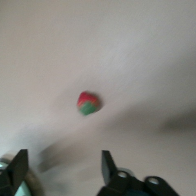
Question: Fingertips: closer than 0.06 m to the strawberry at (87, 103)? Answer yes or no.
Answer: no

